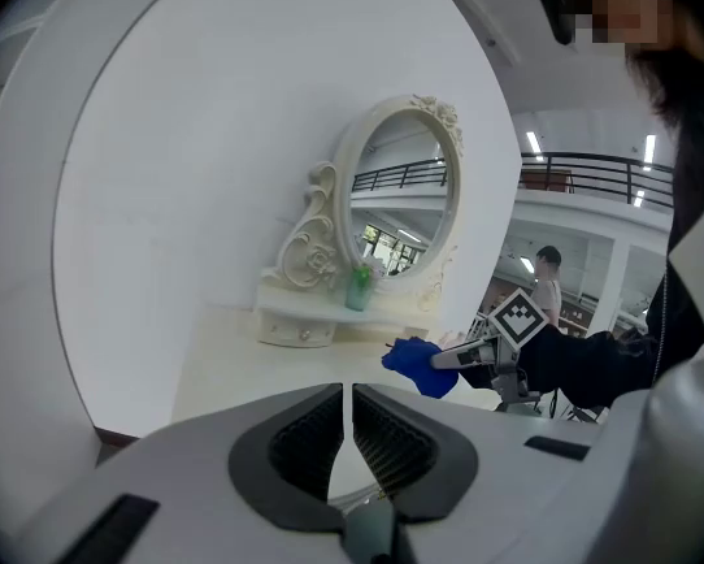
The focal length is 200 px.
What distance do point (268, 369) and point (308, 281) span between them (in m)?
0.247

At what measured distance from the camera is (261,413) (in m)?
0.067

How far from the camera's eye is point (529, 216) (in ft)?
7.252

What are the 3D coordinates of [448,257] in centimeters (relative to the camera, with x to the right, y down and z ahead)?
(39.5, -10.0, 74.9)

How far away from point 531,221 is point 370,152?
123.89 inches

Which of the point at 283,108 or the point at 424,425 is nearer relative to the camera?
the point at 424,425

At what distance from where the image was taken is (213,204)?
0.388 meters

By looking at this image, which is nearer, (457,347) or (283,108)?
(457,347)

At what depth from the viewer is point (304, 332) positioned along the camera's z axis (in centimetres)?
40.1

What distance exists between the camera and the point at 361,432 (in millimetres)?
91

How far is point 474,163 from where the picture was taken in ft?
2.217

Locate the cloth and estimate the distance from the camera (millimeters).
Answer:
[418,364], 317 millimeters

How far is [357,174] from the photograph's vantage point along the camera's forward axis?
49.8 cm

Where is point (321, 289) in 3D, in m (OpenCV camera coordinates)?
(-0.083, 0.019, 0.529)

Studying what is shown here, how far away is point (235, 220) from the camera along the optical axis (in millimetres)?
423

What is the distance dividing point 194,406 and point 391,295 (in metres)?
0.600

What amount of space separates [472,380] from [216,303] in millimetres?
589

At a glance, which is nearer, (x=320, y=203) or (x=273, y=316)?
(x=273, y=316)
